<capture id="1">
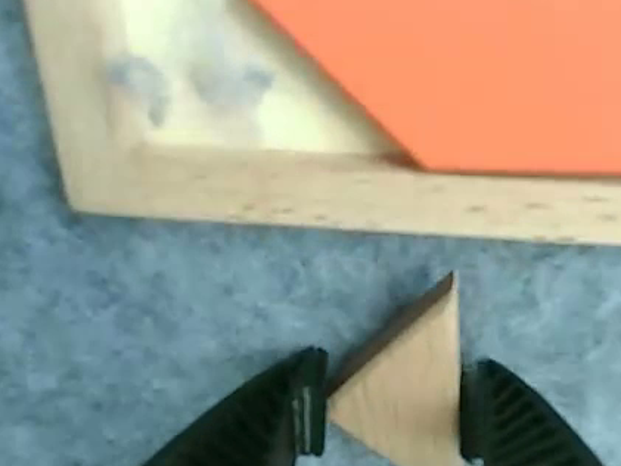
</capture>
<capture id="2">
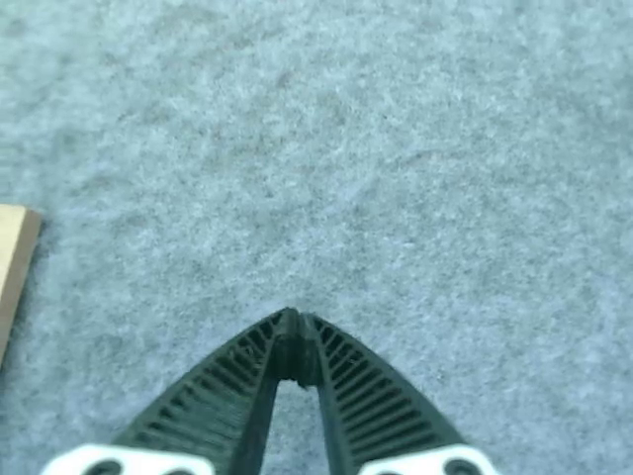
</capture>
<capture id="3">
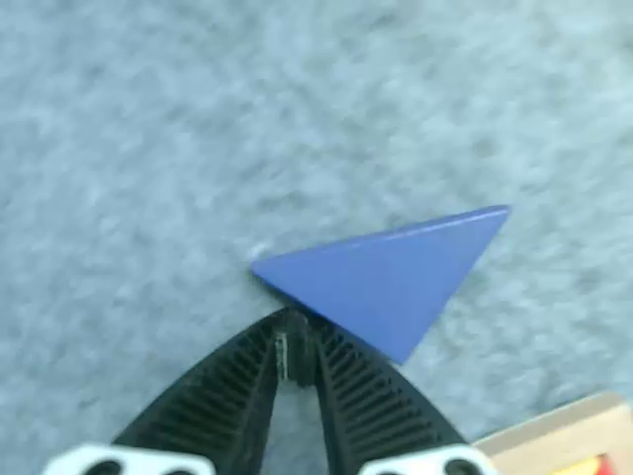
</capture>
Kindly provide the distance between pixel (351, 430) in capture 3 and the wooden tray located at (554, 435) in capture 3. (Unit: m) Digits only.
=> 0.063
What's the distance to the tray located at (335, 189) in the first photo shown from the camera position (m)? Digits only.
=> 0.086
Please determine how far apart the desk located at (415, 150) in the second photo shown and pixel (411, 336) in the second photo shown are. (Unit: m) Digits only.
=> 0.064
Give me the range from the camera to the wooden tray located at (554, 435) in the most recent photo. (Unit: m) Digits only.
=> 0.114
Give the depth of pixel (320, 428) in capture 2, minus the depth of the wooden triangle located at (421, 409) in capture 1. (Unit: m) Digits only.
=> 0.031
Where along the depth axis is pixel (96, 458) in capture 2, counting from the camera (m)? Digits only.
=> 0.073
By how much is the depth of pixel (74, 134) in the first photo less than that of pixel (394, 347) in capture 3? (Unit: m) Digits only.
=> 0.021
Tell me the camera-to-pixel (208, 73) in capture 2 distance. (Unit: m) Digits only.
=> 0.162
